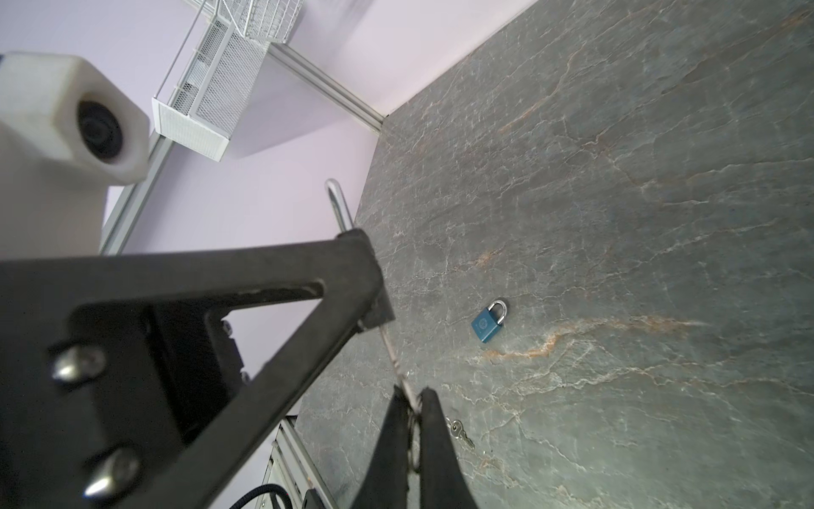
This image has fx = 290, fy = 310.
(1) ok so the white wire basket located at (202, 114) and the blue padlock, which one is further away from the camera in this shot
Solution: I'd go with the white wire basket.
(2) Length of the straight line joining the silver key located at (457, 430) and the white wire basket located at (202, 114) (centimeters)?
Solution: About 53.8 cm, straight-line.
